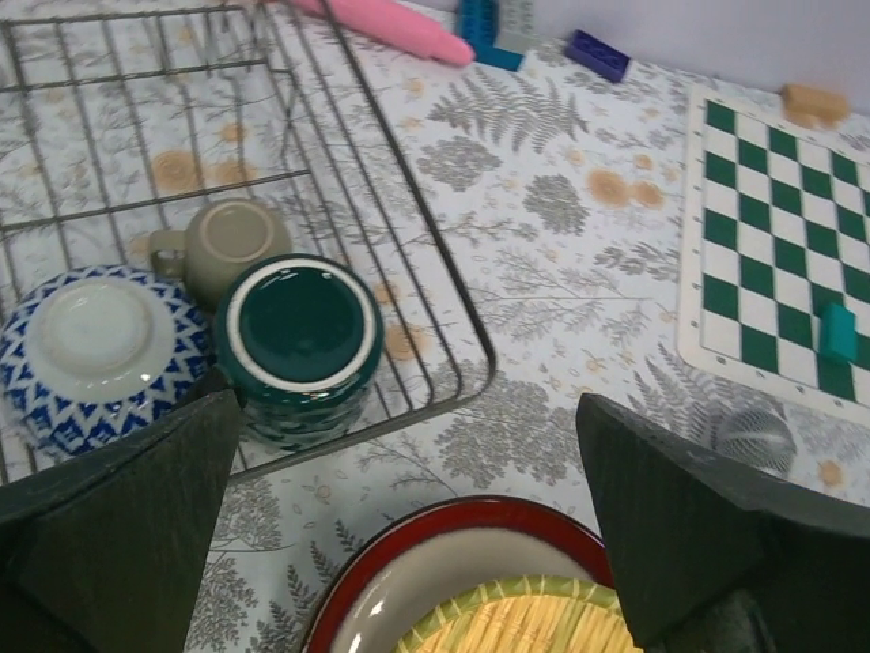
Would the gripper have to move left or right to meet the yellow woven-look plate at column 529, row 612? Right
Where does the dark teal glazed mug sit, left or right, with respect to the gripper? Left
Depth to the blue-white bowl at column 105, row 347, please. Approximately 284mm
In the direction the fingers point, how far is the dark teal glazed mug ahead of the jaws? Approximately 104mm
